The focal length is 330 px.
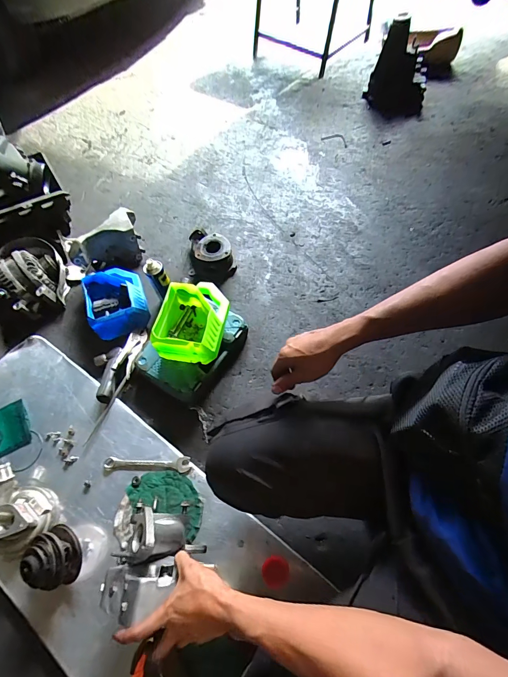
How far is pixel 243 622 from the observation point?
359 millimetres

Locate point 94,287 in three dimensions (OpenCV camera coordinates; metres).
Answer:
(-0.481, -0.147, 1.007)

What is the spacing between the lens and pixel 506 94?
1413 mm

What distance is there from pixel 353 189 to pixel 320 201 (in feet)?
0.398

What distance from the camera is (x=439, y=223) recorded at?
107.0cm

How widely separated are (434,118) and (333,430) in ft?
4.719

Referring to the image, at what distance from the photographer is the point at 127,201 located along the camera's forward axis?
124.3cm

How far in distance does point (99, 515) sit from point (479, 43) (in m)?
2.360

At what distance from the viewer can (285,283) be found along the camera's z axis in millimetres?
1013

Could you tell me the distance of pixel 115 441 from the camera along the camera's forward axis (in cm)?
76.8

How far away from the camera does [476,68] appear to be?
1533 mm

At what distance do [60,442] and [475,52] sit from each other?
2246 millimetres

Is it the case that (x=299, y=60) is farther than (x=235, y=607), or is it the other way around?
(x=299, y=60)

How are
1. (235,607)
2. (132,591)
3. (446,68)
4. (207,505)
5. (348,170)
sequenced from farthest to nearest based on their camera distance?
(446,68) > (348,170) > (207,505) > (132,591) > (235,607)

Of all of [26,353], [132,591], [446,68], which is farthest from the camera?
[446,68]

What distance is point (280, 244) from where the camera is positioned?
109.3 centimetres

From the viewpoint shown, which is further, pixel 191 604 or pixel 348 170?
pixel 348 170

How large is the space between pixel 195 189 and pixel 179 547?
1.120 m

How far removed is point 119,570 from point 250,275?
0.803 metres

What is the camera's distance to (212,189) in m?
1.230

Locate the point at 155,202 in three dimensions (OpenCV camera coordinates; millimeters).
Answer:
(-350, -476, 1217)

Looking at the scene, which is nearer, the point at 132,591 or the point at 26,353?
the point at 132,591

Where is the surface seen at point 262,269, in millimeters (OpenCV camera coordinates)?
(28, -208, 1044)
